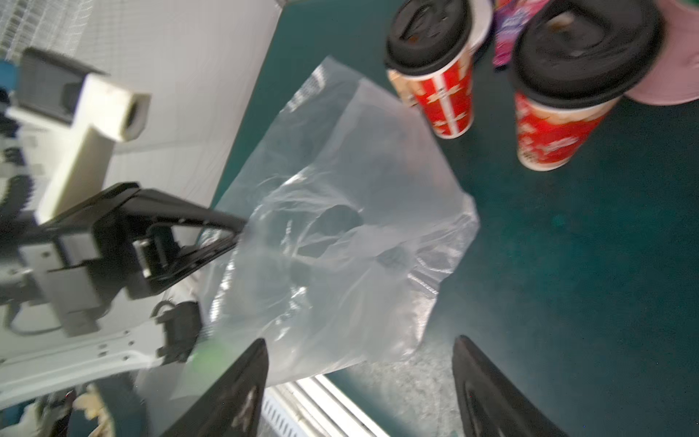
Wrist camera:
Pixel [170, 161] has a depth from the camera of 62.1 cm.
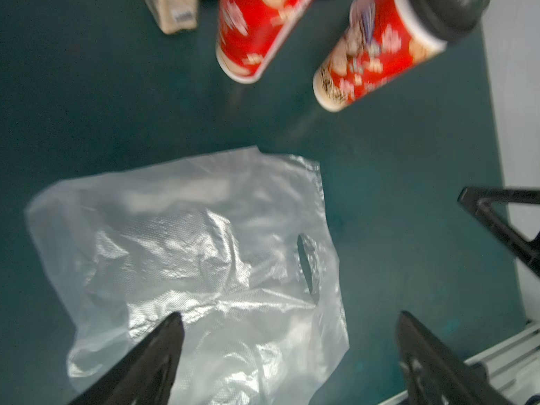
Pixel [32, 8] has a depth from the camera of 23.1 cm.
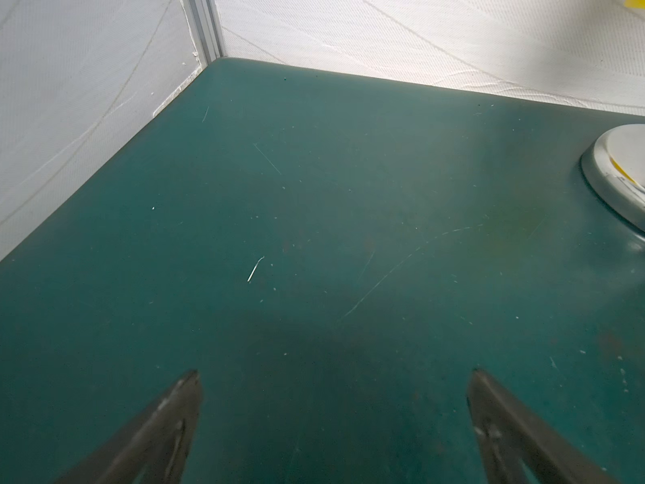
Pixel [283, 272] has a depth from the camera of 18.3 cm.
